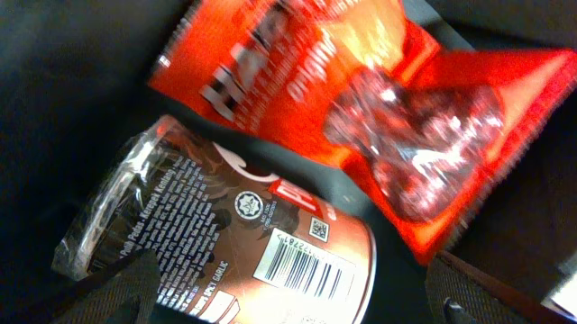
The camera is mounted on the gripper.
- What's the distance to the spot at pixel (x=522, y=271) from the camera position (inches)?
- Somewhere near 4.6 inches.
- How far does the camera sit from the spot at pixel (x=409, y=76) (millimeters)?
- Roughly 127 millimeters from the viewpoint.
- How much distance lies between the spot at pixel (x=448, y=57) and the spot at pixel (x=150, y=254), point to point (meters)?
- Estimated: 0.140 meters.
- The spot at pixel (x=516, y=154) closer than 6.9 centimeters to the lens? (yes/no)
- No
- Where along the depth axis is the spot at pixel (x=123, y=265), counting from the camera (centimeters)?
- 8.0 centimeters, roughly.
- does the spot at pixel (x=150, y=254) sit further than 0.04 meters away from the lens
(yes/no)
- Yes
